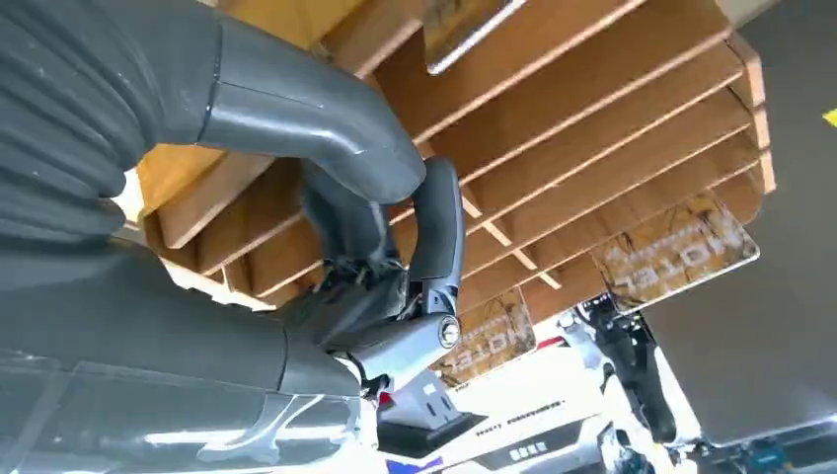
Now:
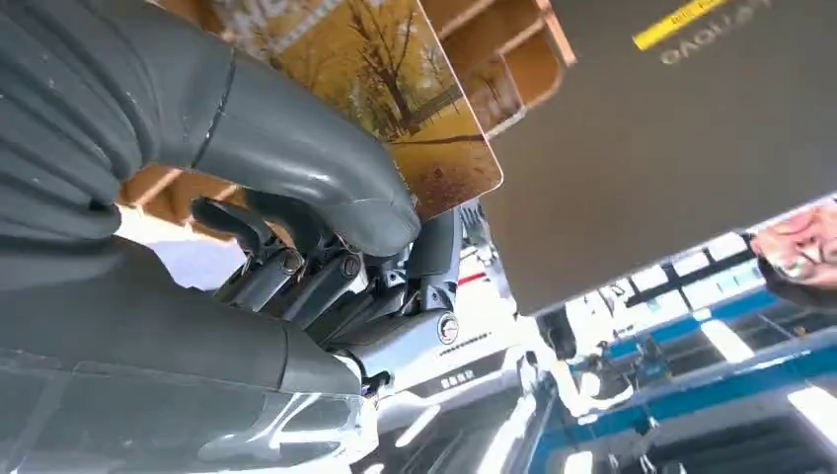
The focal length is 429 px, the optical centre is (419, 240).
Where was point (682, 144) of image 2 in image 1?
out of view
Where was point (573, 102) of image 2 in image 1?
hidden
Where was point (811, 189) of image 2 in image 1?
out of view
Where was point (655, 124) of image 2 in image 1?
out of view
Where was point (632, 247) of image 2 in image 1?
out of view
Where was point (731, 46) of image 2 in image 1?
out of view
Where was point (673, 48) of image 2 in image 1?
out of view
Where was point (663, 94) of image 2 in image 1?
out of view
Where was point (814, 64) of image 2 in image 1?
out of view
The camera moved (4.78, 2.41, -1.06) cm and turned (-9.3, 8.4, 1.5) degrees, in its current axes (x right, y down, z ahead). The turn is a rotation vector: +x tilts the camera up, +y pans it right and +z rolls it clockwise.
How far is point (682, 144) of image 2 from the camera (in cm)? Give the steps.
Same point in image 1: out of view, so can't triangulate
Estimated depth ≈ 22.6 cm
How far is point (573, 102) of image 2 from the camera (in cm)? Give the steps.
Same point in image 1: hidden, so can't triangulate
Estimated depth ≈ 26.3 cm
